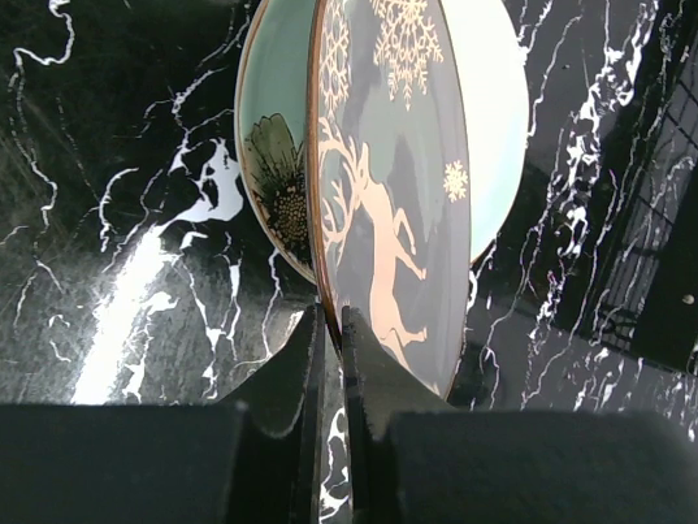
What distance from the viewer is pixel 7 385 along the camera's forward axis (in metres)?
0.216

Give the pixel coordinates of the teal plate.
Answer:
(491, 104)

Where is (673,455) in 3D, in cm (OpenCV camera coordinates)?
(2.1, 1.2, 3.3)

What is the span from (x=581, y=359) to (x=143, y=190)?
40.4cm

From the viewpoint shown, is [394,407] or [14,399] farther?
[14,399]

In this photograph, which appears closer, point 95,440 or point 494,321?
point 95,440

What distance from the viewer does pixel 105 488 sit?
3.1 centimetres

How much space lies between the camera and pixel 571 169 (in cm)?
39.9

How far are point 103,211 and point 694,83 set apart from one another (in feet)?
1.736

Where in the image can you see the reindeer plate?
(387, 169)

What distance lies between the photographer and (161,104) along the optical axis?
226mm

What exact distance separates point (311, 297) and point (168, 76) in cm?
13.7

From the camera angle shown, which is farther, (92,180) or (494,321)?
(494,321)

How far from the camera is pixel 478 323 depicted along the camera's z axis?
375 millimetres

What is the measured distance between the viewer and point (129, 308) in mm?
237

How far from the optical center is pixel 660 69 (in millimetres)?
441

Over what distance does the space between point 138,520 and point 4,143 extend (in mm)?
215

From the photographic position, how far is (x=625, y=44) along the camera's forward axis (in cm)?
40.7

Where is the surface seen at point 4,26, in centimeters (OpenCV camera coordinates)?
(-13.2, -9.0, 18.9)
